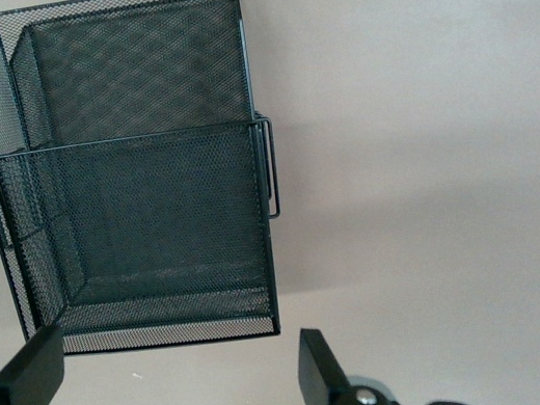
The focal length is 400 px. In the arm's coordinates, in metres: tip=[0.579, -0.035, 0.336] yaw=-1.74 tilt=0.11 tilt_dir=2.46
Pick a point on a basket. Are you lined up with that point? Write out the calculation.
Basket: at (127, 179)
Going straight down, the gripper lands at: (214, 182)
Gap right in the picture ≈ -0.106 m
Gap up in the picture ≈ 0.004 m
Picture right, in the arm's axes = (cos(yaw), sin(yaw)) = (cos(-1.74), sin(-1.74)) = (-0.168, -0.986)
Picture up, in the arm's axes = (-sin(yaw), cos(yaw)) = (0.986, -0.168)
Move = gap right × picture right + gap up × picture up = -0.106 × (-0.168, -0.986) + 0.004 × (0.986, -0.168) = (0.022, 0.104) m
New position = tip + move = (0.579, -0.035) + (0.022, 0.104) = (0.601, 0.069) m
Length of the move = √(0.022² + 0.104²) = 0.106 m
Lined up (within 0.02 m)? 0.106 ≥ 0.02, so no
